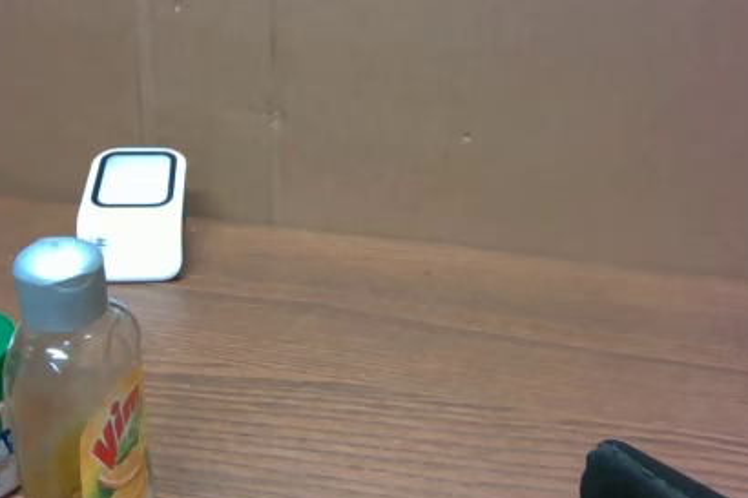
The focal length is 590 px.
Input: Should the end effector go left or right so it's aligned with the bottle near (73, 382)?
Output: Left.
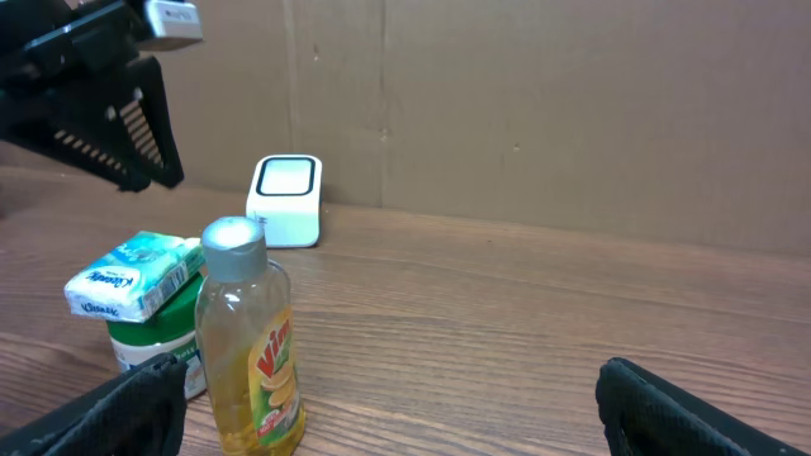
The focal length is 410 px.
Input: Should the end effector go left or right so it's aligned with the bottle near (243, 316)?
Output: Left.
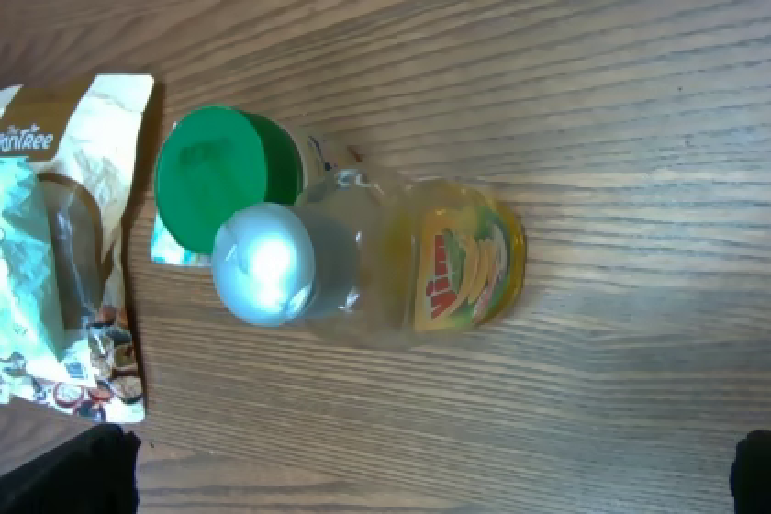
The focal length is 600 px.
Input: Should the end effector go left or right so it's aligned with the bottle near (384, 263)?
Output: Left.
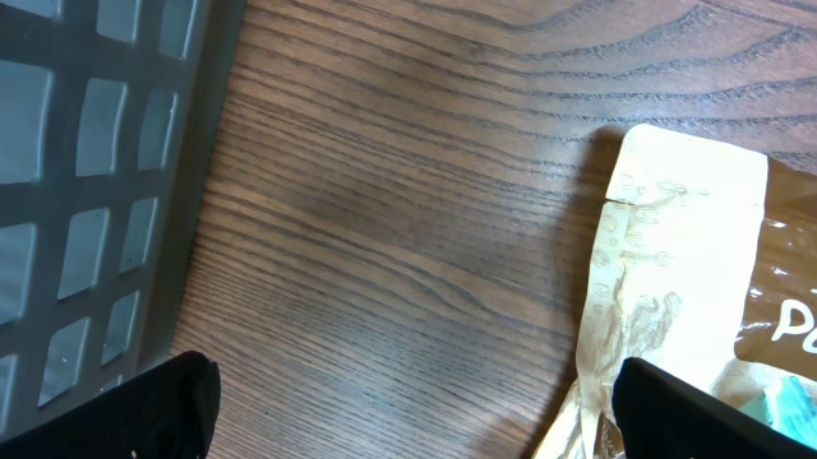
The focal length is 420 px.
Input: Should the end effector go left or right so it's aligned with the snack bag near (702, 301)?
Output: Right.
